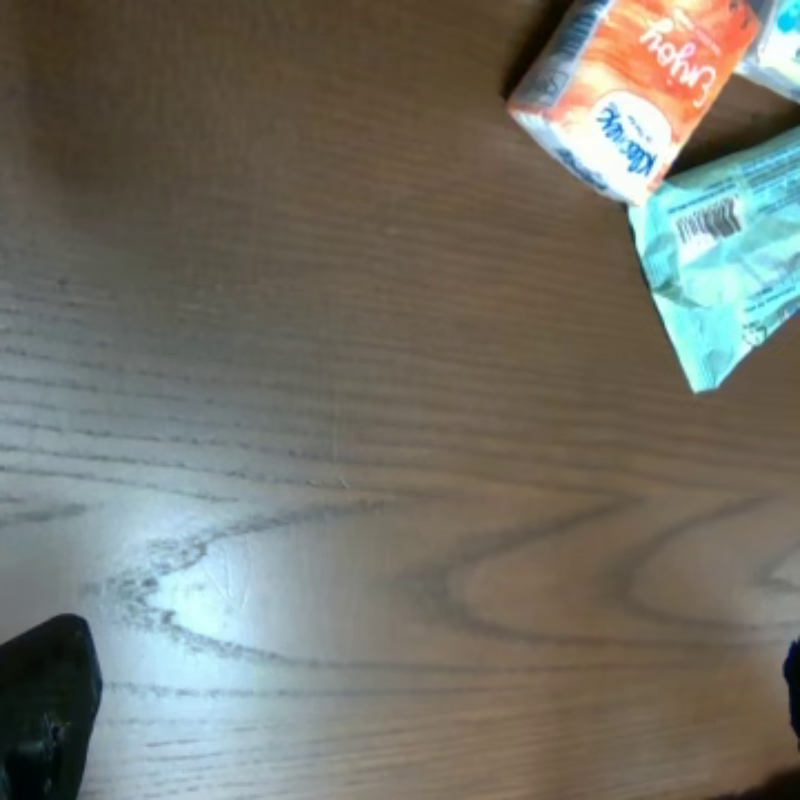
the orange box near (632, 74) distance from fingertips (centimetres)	19.2
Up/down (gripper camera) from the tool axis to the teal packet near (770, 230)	up
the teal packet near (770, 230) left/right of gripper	right
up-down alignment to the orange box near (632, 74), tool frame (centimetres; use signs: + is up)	6.6
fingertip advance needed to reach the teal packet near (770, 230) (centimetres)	19.1
